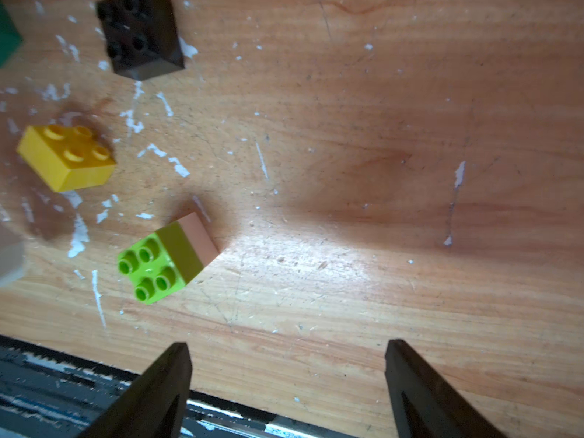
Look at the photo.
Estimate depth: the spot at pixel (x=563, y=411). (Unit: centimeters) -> It's 14.8 cm away.
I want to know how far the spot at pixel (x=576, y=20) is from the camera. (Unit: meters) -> I'd say 0.103 m.
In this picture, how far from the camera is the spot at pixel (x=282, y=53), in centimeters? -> The depth is 12.8 cm.
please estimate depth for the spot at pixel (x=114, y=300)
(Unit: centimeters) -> I'd say 20.0 cm.
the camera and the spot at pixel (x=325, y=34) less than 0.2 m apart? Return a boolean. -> true
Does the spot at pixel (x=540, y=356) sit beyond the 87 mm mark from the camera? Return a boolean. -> true
